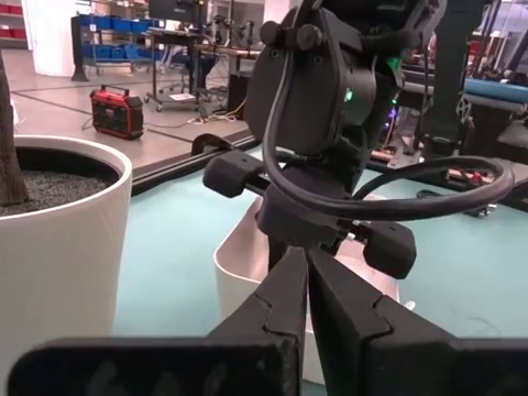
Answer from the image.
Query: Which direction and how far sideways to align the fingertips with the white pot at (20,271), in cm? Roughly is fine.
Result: About 13 centimetres left.
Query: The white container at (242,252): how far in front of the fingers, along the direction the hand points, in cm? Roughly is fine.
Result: Looks like 20 centimetres.
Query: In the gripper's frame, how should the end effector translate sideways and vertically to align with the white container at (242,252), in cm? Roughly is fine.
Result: You'd move 4 centimetres left and 10 centimetres down.
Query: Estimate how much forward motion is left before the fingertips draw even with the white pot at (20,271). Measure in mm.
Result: I'd say 46 millimetres.
